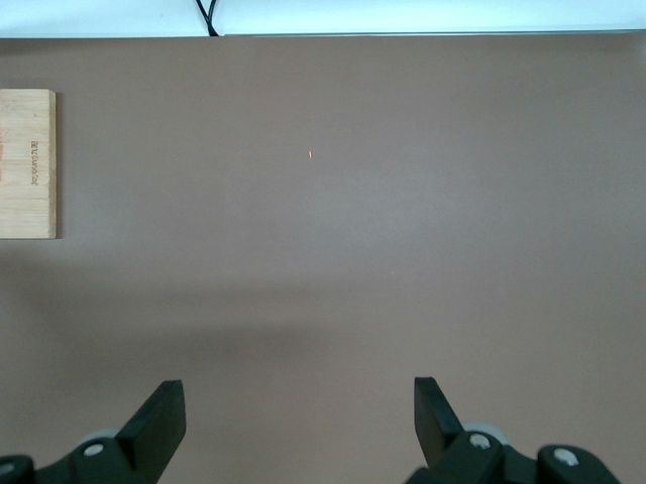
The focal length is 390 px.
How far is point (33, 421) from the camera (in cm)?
63.1
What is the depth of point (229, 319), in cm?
62.9
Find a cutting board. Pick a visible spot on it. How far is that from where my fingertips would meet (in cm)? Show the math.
Where the fingertips would meet: pixel (299, 385), depth ≈ 16.4 cm
Cutting board: pixel (27, 110), depth ≈ 61.5 cm
Forward = object depth - fingertip depth = 61.5 - 16.4 = 45.1 cm
Right of the fingertips ≈ -46.3 cm
Down from the fingertips ≈ -27.2 cm
Straight-line distance = sqrt(forward^2 + right^2 + down^2) = sqrt(45.1^2 + (-46.3)^2 + (-27.2)^2) = 70.1 cm
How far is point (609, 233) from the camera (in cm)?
62.3
